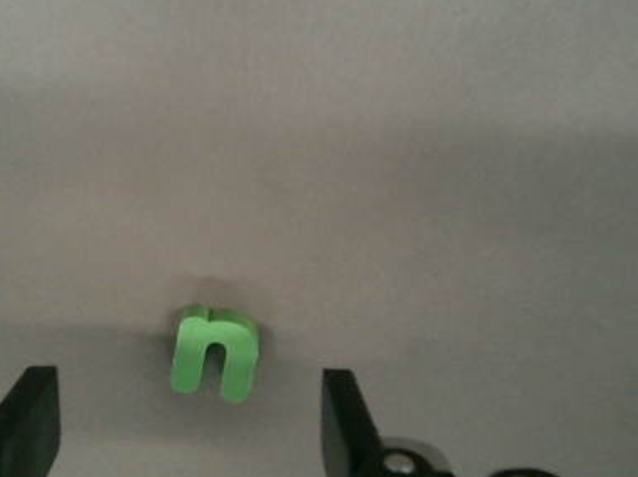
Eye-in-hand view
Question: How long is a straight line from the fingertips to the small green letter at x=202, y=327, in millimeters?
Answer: The fingertips are 24 mm from the small green letter at x=202, y=327.

